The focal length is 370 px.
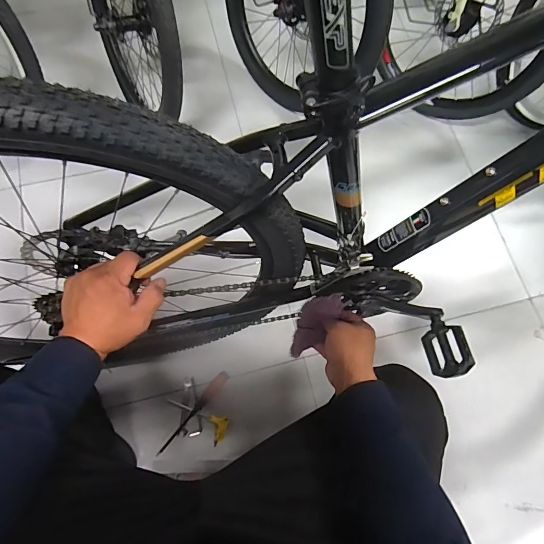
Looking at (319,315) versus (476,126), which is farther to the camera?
(476,126)

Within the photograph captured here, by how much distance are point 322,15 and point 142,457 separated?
840 mm

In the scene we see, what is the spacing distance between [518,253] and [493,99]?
15.81 inches

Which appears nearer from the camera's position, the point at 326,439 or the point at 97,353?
the point at 97,353

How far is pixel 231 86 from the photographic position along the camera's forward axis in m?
1.08

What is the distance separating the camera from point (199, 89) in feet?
3.48

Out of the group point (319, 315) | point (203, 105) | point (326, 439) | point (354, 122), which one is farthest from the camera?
point (203, 105)

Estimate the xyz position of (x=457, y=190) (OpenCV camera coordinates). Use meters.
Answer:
(0.247, -0.108, 0.502)

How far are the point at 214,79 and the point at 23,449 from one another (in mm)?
1037

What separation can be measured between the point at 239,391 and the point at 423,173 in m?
0.80

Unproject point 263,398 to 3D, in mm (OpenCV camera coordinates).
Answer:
(-20, 281, 834)

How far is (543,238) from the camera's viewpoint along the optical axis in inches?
39.29

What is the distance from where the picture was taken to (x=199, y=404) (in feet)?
2.71

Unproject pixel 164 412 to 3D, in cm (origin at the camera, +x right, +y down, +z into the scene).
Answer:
(-24.0, 31.2, 83.0)

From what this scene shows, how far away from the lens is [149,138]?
310 millimetres

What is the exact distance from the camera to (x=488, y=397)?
0.88 m

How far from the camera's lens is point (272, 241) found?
49.1 centimetres

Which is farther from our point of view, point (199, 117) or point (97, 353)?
point (199, 117)

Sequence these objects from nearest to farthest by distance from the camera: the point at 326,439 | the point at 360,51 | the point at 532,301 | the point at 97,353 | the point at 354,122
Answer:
the point at 354,122, the point at 97,353, the point at 326,439, the point at 360,51, the point at 532,301

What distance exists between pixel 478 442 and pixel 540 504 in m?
0.17

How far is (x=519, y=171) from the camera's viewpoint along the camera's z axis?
0.45 meters

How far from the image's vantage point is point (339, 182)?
42.2 cm

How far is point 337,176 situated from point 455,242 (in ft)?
2.23
